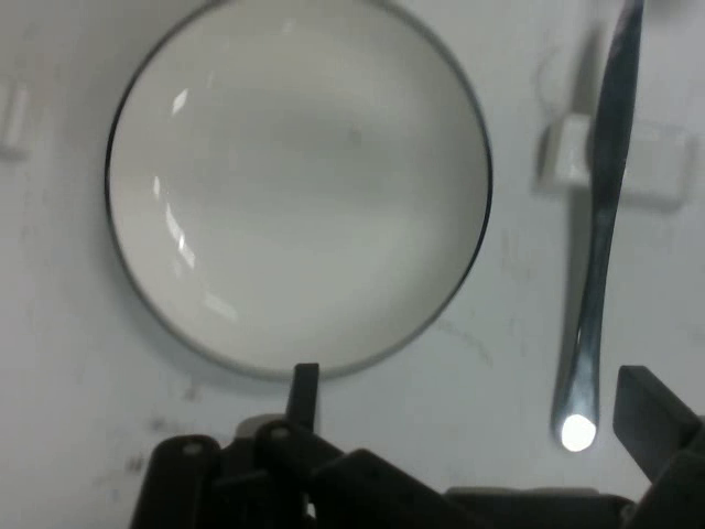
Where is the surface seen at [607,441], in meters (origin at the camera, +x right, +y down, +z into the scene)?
(0.127, 0.089, 0.335)

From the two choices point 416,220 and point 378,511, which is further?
point 416,220

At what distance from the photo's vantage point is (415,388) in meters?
0.33

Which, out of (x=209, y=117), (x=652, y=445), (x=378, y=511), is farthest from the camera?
(x=209, y=117)

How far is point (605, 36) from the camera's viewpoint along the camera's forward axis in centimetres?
33.7

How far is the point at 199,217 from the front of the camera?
0.33m

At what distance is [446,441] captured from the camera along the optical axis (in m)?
0.33

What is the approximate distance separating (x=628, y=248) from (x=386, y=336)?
0.430 feet

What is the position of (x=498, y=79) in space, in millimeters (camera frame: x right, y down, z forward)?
(73, -92, 336)

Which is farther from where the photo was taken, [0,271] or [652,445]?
[0,271]

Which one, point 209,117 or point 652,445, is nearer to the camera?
point 652,445

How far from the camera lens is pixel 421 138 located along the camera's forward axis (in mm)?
332

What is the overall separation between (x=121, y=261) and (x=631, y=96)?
249mm

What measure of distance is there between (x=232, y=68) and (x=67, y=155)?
0.09 m

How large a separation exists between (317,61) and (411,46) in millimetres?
47

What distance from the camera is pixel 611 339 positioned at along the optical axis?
33.6 centimetres

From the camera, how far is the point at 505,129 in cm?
33.6

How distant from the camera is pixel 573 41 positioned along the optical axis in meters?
0.34

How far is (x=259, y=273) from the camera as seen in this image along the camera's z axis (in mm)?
331

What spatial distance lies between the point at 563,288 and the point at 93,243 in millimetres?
236

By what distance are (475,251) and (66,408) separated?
214 millimetres

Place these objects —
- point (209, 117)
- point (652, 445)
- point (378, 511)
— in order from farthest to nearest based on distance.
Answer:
point (209, 117)
point (652, 445)
point (378, 511)

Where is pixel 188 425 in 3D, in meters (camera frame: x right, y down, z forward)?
(-0.082, 0.081, 0.333)
